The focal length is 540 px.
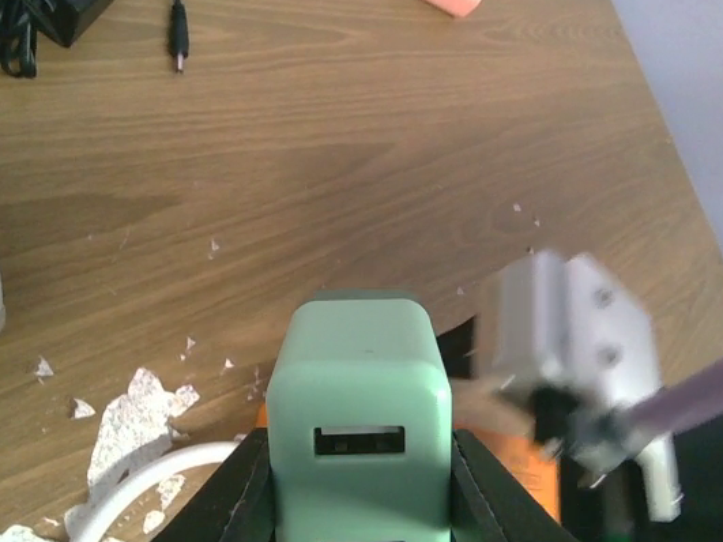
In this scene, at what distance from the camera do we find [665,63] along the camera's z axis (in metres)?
0.62

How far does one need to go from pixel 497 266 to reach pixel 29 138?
0.26 meters

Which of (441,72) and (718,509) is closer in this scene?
(718,509)

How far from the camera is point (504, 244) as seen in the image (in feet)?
1.16

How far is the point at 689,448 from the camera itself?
17.0 centimetres

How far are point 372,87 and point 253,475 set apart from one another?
27.8 centimetres

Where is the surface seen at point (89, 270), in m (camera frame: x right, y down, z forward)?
(-0.100, 0.000, 0.195)

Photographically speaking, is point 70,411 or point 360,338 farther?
point 70,411

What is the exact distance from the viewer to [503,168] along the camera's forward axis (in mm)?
378

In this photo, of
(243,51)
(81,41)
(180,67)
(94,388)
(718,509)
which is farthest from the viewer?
(243,51)

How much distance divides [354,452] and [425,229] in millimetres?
244

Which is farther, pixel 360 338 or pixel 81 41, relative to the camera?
pixel 81 41

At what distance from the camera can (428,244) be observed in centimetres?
31.0

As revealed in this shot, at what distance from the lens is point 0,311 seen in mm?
156

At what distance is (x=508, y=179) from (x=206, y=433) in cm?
27.0

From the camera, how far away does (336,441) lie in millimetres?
76

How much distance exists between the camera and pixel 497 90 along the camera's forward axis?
1.319 feet

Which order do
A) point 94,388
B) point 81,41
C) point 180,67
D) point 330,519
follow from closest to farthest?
point 330,519, point 94,388, point 81,41, point 180,67

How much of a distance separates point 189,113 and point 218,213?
0.05 metres

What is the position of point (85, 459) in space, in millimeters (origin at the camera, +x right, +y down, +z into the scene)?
(-94, 64, 179)

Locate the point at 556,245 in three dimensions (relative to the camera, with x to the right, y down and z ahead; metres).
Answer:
(0.144, -0.019, 0.394)

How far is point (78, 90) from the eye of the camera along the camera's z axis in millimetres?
210

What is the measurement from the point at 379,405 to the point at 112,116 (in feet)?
0.64
